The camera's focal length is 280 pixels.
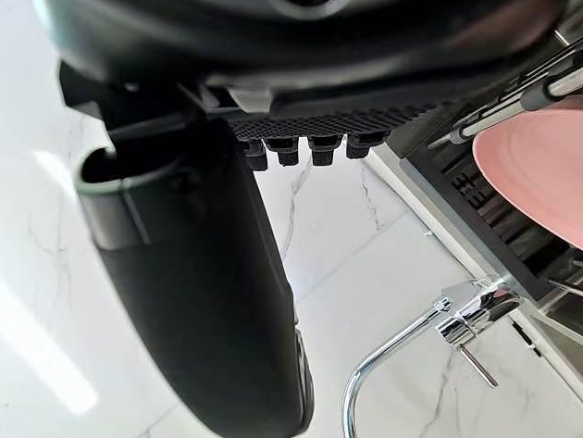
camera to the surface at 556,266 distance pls ~0.280 m
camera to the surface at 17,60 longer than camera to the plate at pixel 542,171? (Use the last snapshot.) yep
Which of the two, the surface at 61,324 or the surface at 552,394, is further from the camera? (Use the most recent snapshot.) the surface at 61,324
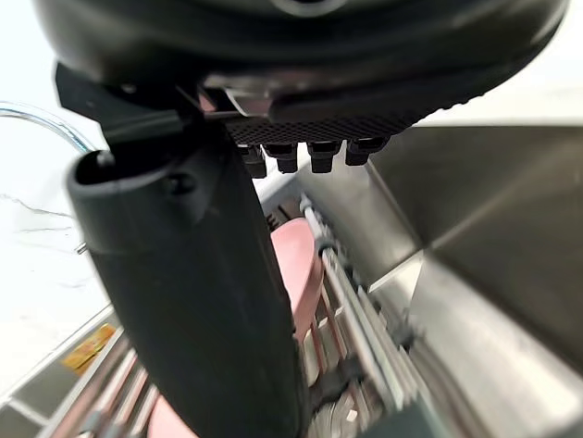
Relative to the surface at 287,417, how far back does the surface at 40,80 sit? ~0.336 m
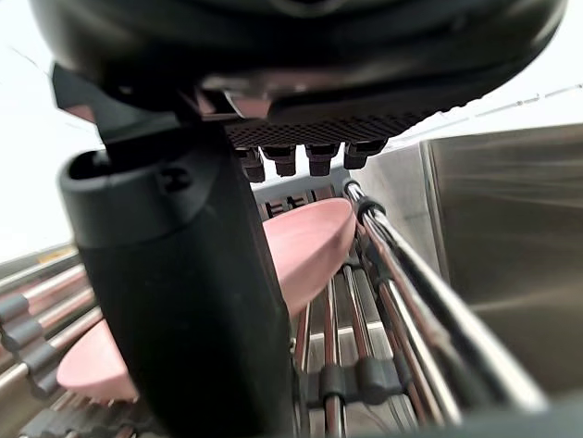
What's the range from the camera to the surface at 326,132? ~0.075 m
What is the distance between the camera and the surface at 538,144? ~0.195 m
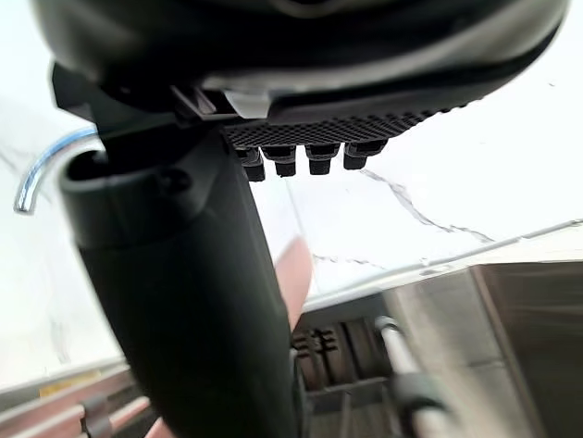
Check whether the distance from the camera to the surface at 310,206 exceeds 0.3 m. yep
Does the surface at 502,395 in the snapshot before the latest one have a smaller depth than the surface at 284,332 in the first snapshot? yep
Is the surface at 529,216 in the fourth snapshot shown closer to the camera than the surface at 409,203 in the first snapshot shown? yep
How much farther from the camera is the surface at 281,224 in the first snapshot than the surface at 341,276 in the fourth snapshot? 0.105 m
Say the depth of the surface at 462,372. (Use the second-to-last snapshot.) ~0.048 m
